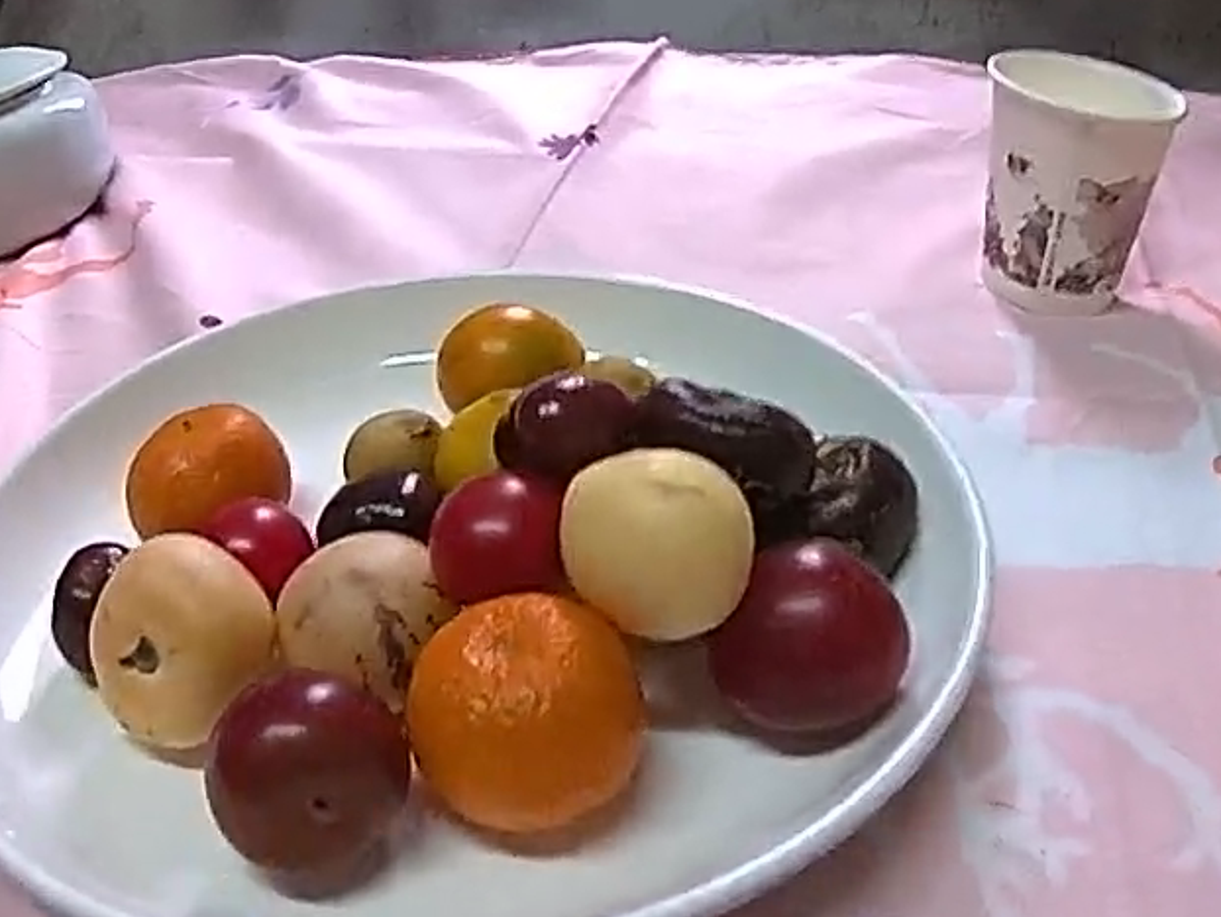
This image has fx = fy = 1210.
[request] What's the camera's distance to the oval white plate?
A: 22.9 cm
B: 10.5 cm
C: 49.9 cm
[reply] A
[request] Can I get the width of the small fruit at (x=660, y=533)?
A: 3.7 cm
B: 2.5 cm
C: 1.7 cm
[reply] A
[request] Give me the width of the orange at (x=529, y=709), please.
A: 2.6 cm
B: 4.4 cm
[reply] B
